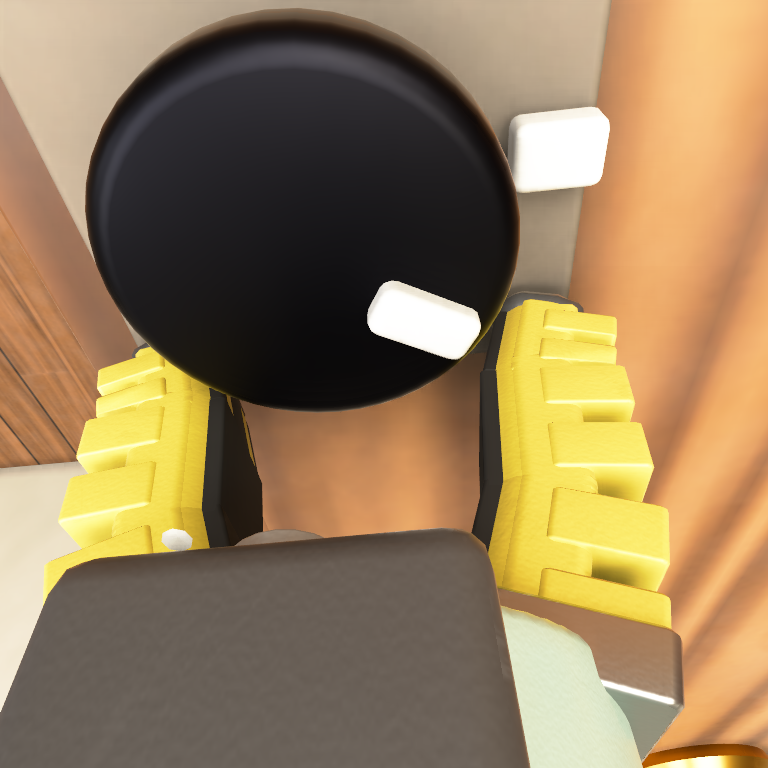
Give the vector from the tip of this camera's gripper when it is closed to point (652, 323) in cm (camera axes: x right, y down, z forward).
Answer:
(7.3, -1.8, 1.7)

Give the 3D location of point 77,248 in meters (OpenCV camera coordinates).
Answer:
(-0.067, -0.030, 0.127)

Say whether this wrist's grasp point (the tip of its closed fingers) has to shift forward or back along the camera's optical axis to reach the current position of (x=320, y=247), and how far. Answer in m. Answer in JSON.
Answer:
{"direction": "back", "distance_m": 0.053}

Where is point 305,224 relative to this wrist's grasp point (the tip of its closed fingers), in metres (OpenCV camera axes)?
(-0.005, -0.023, -0.055)

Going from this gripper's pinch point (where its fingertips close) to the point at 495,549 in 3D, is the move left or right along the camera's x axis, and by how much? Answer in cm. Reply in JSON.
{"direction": "right", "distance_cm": 2.1}

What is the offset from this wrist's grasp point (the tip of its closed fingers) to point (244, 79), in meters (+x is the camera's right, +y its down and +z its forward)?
(-0.010, -0.035, -0.067)

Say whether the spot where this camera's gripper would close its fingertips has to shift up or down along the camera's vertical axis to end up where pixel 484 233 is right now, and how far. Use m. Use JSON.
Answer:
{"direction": "up", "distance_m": 0.022}

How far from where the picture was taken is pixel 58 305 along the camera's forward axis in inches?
5.42

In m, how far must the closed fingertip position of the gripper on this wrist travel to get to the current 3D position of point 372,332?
0.044

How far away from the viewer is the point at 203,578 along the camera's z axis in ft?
0.128

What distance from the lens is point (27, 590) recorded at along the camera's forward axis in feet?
4.729

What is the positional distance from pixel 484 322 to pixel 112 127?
0.055 metres

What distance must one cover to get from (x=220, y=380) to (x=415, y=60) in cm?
5.5

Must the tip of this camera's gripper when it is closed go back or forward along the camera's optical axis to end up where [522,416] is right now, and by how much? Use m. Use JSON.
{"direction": "back", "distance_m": 0.032}

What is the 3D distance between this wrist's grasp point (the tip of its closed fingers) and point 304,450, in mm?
54

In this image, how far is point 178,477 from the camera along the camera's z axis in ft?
0.317

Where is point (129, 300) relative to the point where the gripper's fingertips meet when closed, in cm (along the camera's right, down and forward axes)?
(-3.1, -1.4, -4.8)

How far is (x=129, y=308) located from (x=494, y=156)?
2.14 inches

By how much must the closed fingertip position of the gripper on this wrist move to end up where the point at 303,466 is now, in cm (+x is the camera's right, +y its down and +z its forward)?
(-2.0, 2.4, 5.2)

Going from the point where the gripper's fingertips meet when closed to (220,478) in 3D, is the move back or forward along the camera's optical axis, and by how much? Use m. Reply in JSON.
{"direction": "back", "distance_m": 0.032}
